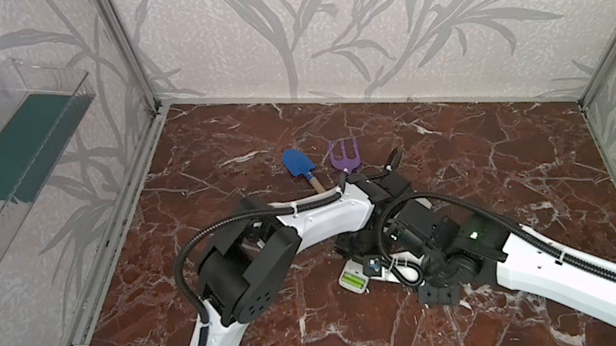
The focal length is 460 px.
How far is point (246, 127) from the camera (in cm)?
120.0
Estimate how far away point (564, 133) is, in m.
1.19
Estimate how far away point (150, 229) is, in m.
1.00
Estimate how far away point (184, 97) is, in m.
1.28
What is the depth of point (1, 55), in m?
0.76
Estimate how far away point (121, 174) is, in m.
1.15
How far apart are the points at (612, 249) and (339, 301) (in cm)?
59.1
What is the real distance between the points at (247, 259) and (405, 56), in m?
0.78
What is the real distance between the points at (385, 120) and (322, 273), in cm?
45.7
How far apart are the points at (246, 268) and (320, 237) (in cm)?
11.8
